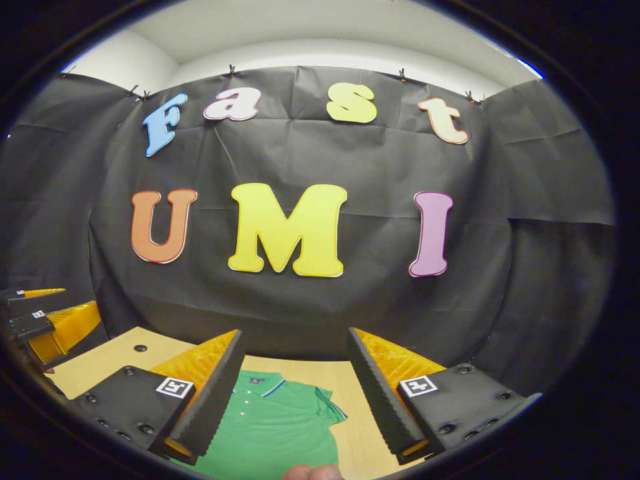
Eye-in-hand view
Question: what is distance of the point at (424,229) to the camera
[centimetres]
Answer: 65.3 cm

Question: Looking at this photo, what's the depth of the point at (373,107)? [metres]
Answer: 0.658 m

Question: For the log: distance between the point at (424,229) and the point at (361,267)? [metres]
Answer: 0.257 m

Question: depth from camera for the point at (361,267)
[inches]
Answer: 25.8 in

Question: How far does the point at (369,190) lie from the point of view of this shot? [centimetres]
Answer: 65.8 cm

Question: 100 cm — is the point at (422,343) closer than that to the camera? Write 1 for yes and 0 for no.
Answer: 1

